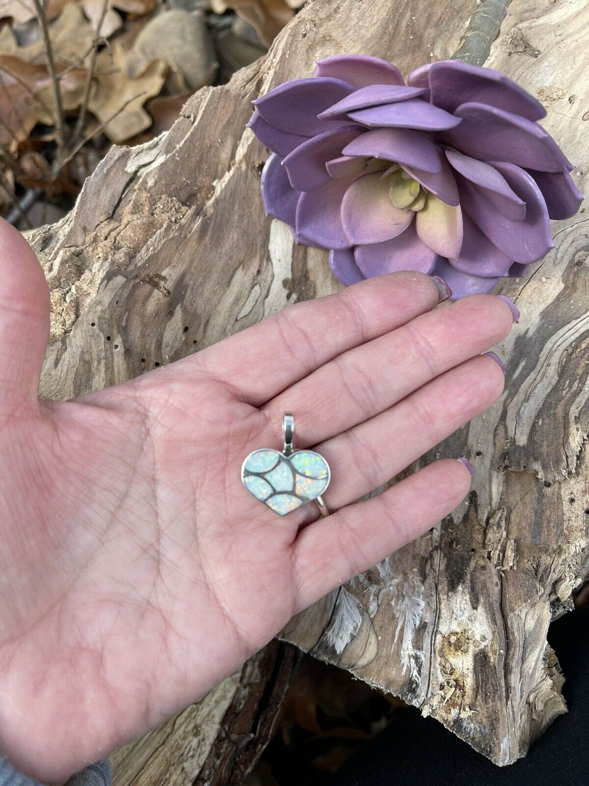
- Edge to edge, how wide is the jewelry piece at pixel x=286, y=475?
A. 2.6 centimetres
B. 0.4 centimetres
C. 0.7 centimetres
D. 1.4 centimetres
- A. 2.6 centimetres
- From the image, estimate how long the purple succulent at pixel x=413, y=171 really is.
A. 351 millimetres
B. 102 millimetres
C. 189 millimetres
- B. 102 millimetres
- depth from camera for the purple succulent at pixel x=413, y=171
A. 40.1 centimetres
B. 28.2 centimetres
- B. 28.2 centimetres
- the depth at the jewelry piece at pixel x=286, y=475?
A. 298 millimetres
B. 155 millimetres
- A. 298 millimetres
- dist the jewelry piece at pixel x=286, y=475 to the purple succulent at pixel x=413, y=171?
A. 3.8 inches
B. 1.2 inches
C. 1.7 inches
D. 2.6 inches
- A. 3.8 inches
